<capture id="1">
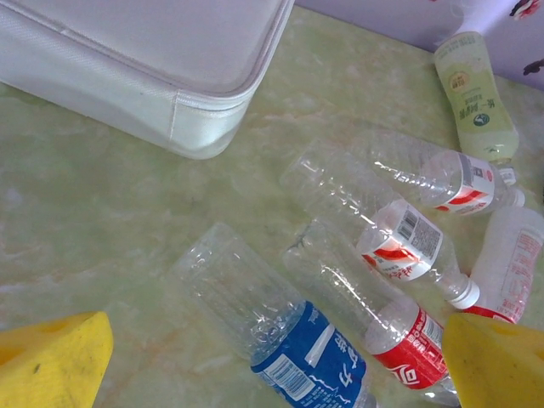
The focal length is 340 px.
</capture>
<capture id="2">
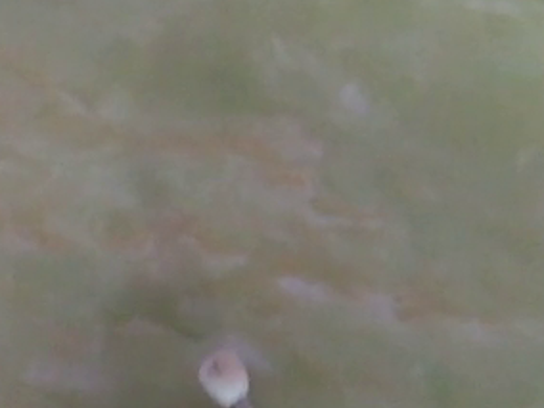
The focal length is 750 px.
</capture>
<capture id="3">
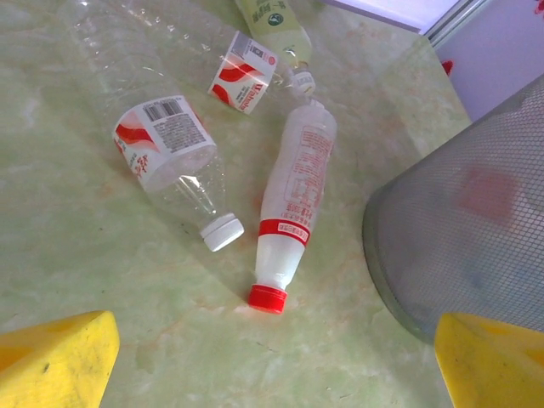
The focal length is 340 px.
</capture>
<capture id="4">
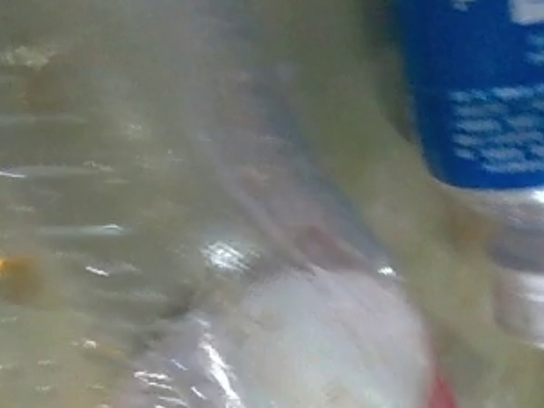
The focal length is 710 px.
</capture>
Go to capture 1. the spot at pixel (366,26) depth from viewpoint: 50.3 centimeters
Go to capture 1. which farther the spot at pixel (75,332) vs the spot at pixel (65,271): the spot at pixel (65,271)
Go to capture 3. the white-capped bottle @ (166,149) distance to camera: 24.1 centimeters
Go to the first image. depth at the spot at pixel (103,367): 9.3 centimeters
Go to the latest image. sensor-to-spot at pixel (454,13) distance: 13.0 centimeters
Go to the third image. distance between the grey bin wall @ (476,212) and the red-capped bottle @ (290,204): 15.4 centimeters
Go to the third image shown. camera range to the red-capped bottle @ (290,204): 29.2 centimeters
